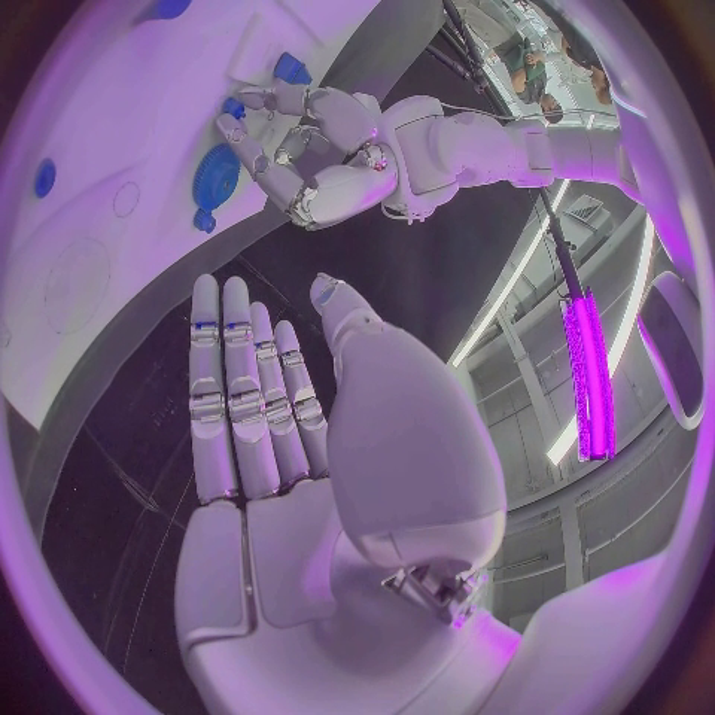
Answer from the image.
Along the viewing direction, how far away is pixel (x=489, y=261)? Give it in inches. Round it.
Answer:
33 inches.
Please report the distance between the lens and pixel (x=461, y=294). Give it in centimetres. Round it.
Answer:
94 centimetres.
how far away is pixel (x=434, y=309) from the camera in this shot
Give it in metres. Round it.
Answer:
1.00 metres.
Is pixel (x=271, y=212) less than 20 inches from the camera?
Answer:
Yep.
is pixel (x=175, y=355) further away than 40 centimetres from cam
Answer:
Yep.
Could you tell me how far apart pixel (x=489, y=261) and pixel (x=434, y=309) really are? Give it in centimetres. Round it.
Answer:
36 centimetres.
